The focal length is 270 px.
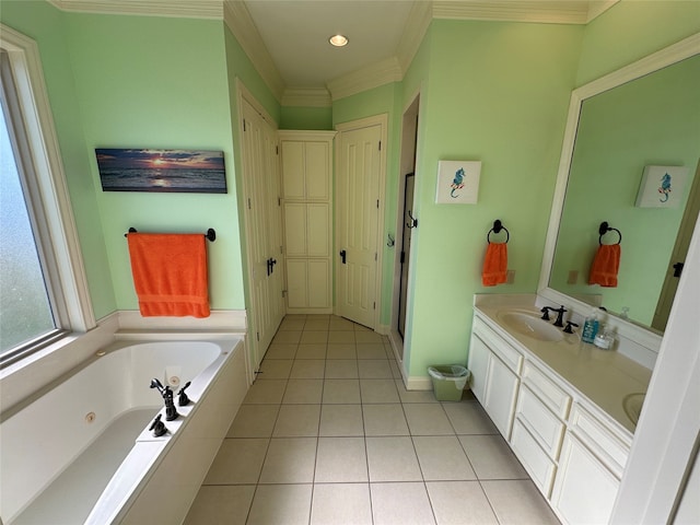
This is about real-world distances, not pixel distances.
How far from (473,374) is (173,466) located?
6.40 ft

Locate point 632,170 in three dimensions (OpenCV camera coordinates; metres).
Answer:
(1.51, -0.49, 1.45)

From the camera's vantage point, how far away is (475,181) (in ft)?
6.03

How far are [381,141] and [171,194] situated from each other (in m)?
1.97

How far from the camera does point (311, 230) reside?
3.46 meters

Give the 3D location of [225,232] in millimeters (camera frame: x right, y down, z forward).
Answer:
(-906, -219, 1974)

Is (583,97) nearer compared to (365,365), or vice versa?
(583,97)

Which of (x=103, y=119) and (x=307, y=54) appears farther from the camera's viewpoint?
(x=307, y=54)

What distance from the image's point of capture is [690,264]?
1.40ft

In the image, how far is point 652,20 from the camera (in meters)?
1.38

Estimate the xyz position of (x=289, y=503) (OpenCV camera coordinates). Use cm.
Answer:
(-31, 125, 140)

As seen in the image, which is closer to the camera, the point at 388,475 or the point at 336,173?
the point at 388,475

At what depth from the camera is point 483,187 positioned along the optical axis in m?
1.89

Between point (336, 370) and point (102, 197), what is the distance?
7.32ft

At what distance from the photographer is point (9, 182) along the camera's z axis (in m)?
1.45

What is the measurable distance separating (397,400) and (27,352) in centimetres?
232

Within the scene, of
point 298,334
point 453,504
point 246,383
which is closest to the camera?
point 453,504

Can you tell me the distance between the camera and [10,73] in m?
1.41

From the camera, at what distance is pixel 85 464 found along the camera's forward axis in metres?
1.47

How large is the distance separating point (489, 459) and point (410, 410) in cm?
56

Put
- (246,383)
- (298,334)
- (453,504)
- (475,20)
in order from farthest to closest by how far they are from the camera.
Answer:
(298,334)
(246,383)
(475,20)
(453,504)

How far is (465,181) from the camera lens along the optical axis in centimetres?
184

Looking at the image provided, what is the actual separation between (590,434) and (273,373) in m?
2.16
